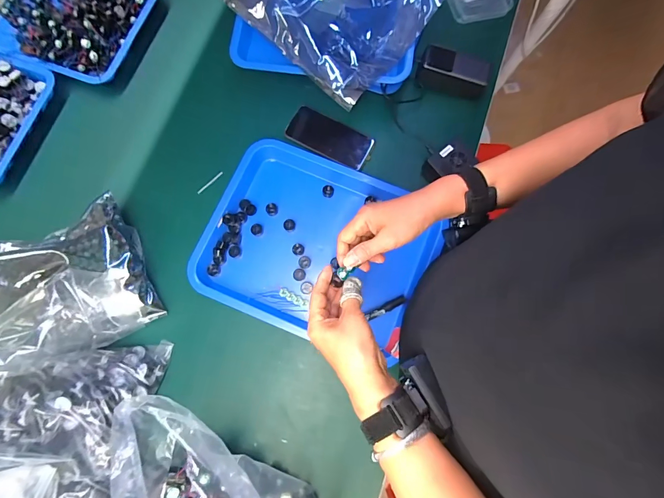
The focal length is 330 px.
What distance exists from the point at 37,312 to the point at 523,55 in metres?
1.23

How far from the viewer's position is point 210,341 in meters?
0.57

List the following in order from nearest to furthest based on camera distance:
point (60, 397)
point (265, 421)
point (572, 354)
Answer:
point (572, 354), point (60, 397), point (265, 421)

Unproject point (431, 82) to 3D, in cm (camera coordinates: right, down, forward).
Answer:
(18.9, -31.8, 63.6)

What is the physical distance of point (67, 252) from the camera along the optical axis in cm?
53.1

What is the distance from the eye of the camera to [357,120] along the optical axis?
2.087 feet

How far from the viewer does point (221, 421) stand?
0.54 m

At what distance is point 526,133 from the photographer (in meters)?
1.54

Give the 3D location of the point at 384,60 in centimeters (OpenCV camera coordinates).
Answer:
(9.4, -33.7, 59.4)

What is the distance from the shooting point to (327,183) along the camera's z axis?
0.62 metres

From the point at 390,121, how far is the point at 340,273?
14.59 inches

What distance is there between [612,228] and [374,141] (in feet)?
1.66

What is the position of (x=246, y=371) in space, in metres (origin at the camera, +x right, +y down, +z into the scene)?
(-0.143, 0.205, 0.556)

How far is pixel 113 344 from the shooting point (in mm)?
533

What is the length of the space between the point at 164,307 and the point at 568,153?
60.1 centimetres

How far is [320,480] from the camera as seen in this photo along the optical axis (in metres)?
0.52

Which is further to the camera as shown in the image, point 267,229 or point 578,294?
point 267,229

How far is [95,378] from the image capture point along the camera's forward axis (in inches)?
18.61

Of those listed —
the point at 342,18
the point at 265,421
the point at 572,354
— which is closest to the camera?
the point at 572,354

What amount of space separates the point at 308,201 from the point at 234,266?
179 millimetres

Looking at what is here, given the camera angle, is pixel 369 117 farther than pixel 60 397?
Yes

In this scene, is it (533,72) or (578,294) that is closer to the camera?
(578,294)

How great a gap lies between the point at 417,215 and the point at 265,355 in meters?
0.35
